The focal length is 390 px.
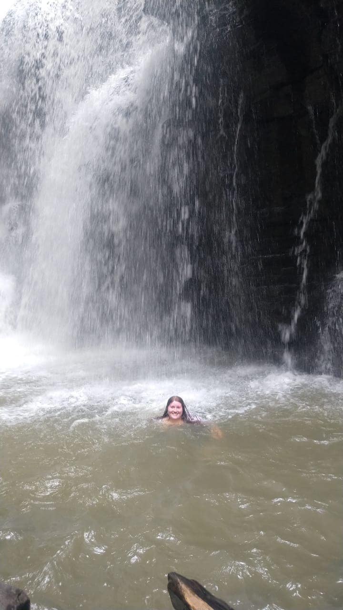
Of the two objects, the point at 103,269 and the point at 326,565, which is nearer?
the point at 326,565

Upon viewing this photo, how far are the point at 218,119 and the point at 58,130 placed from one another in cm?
831

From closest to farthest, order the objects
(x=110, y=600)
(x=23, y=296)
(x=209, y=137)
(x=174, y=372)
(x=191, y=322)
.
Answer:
(x=110, y=600) < (x=174, y=372) < (x=209, y=137) < (x=191, y=322) < (x=23, y=296)

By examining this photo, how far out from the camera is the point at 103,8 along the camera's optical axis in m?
15.2

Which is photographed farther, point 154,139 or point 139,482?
point 154,139

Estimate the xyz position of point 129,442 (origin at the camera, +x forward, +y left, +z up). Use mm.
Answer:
(5086, 539, -1778)

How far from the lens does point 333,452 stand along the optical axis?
4.64 m

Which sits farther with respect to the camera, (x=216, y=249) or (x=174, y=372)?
(x=216, y=249)

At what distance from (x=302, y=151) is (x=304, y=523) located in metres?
8.84

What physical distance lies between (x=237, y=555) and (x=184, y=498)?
90 cm

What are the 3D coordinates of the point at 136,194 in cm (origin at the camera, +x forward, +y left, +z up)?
(1358, 121, 382)

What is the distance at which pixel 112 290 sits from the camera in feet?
48.8

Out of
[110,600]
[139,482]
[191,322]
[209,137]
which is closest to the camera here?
[110,600]

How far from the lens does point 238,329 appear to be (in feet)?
40.2

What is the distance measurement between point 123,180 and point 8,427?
33.1ft

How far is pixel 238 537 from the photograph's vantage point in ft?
10.3

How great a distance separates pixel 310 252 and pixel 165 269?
5.34 metres

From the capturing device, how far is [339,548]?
2.99m

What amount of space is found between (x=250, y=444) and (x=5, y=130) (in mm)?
21171

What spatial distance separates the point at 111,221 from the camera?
46.4ft

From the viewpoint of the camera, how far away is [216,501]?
367 centimetres

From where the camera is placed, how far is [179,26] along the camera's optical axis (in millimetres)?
11609

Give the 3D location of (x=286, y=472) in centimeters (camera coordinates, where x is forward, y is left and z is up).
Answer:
(418, -122, -178)
